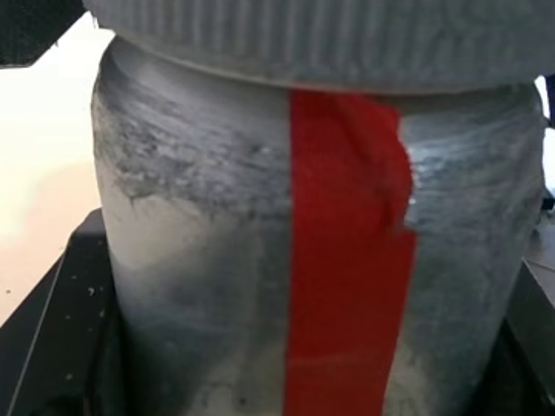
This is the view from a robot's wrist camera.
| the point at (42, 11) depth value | 7 cm |
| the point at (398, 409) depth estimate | 6 cm |
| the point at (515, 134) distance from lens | 6 cm |
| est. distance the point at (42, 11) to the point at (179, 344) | 4 cm |
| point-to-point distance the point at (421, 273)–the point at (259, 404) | 2 cm |
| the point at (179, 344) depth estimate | 6 cm |
